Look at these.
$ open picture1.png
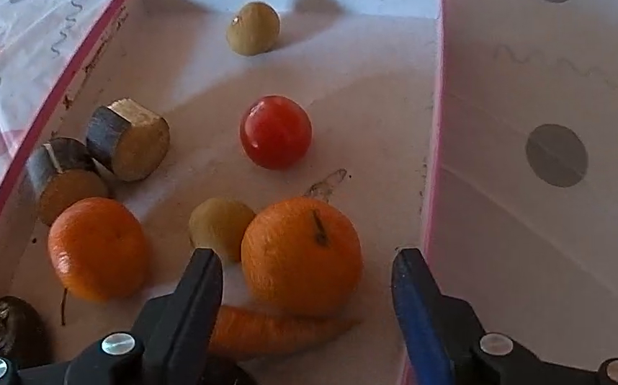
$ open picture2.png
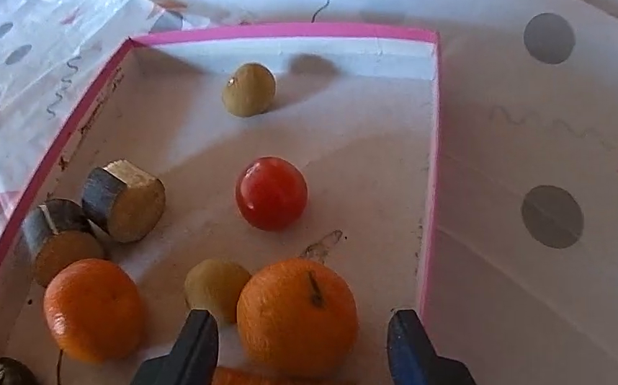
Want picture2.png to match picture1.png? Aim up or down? down
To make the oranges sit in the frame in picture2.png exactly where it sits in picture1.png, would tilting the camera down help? yes
